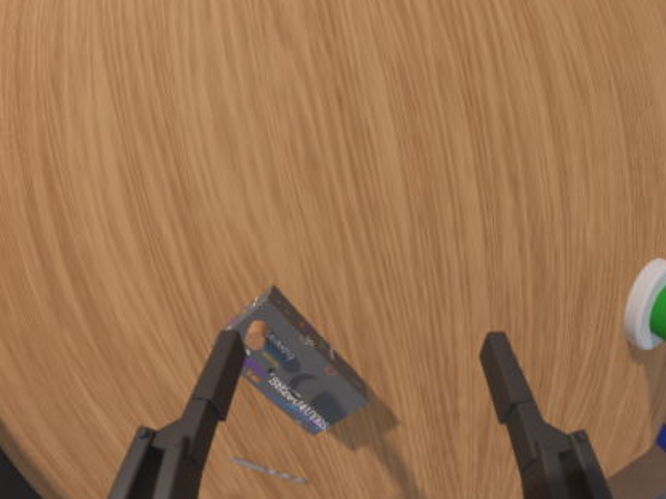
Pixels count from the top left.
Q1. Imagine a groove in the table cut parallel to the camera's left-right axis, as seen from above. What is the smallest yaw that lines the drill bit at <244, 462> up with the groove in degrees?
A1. 27 deg

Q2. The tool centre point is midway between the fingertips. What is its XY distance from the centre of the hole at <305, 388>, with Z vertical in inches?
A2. 2.3 in

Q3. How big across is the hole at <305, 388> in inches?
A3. 0.8 in

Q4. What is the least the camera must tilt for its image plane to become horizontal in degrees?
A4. 12 deg

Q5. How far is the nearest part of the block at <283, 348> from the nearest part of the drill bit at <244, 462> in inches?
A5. 3.0 in

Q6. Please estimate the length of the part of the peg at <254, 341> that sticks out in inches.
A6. 0.6 in

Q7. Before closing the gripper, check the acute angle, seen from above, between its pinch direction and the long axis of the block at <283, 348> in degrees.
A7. 53 deg

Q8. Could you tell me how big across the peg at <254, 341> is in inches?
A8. 0.4 in

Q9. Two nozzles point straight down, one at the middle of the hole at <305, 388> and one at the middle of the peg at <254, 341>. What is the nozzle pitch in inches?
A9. 1.8 in

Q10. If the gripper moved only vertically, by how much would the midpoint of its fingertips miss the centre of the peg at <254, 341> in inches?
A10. 2.1 in

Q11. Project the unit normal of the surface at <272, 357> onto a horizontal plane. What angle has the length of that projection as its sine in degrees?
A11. 0 deg

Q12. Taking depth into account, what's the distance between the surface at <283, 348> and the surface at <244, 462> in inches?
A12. 5.3 in

